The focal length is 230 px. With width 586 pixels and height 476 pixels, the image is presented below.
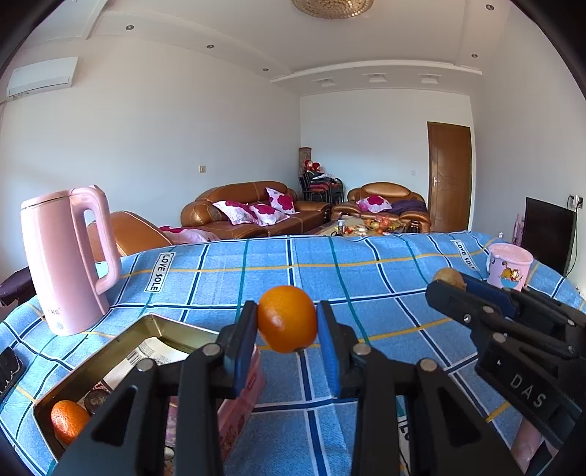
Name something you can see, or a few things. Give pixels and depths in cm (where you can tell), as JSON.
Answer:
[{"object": "counter", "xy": [366, 278], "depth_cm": 34.9}, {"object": "open gold-coloured metal tin", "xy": [109, 351], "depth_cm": 15.7}, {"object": "tall pink plastic electric kettle", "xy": [69, 256]}]

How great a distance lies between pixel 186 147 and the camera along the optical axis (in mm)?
2275

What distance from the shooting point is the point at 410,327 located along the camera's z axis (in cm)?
24.2

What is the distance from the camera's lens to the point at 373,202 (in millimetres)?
3190

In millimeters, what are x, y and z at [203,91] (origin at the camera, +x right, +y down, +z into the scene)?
(-1086, -2085, 2243)

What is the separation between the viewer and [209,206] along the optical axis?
2.317 m

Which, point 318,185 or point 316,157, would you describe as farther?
point 316,157

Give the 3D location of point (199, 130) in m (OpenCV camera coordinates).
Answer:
(-1.093, -1.507, 2.363)

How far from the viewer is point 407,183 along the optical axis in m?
3.535

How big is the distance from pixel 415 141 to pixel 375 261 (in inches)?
162.63

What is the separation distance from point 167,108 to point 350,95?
3403mm

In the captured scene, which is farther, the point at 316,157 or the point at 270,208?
the point at 316,157

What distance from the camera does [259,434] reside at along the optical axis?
0.133 metres

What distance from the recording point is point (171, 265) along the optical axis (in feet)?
1.202

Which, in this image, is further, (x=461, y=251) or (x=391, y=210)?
(x=391, y=210)

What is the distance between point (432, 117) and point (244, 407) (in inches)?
182.38

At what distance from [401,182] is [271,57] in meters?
3.086

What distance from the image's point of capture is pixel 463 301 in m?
0.094
